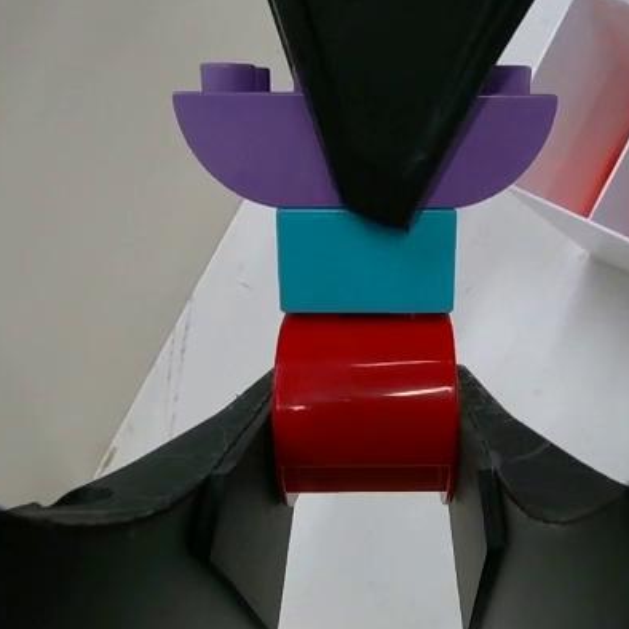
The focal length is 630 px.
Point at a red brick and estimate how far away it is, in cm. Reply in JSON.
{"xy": [366, 404], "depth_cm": 10.9}
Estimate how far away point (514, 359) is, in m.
0.401
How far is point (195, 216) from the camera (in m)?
0.571
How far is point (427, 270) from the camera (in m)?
0.115
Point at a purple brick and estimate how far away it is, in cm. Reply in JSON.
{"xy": [238, 141], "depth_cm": 10.3}
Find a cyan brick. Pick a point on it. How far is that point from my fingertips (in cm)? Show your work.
Where the fingertips would meet: pixel (369, 377), depth ≈ 14.9 cm
Cyan brick: pixel (366, 261), depth ≈ 11.4 cm
Forward = object depth - fingertip depth = 11.4 - 14.9 = -3.5 cm
Right of the fingertips ≈ 0.1 cm
Down from the fingertips ≈ -2.5 cm
Total distance = √(forward² + right² + down²) = √((-3.5)² + 0.1² + (-2.5)²) = 4.3 cm
